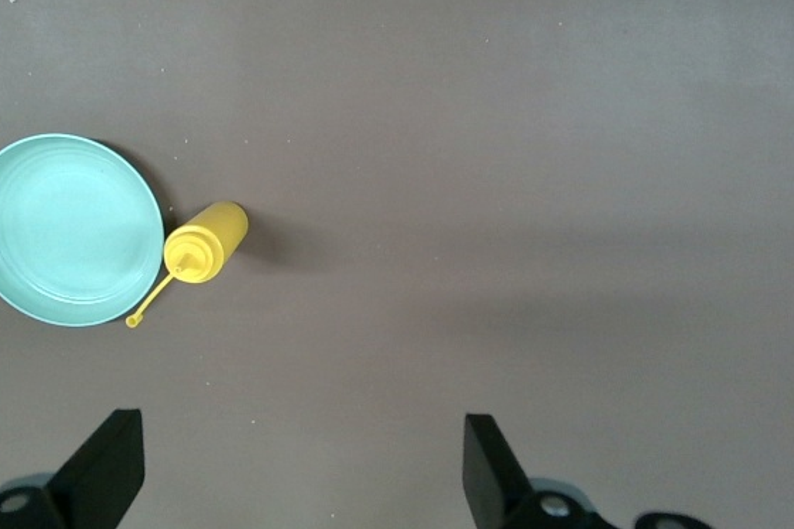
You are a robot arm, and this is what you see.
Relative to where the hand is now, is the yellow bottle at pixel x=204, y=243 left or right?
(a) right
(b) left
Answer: b
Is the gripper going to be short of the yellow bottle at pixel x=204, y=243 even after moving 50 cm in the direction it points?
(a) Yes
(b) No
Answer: b
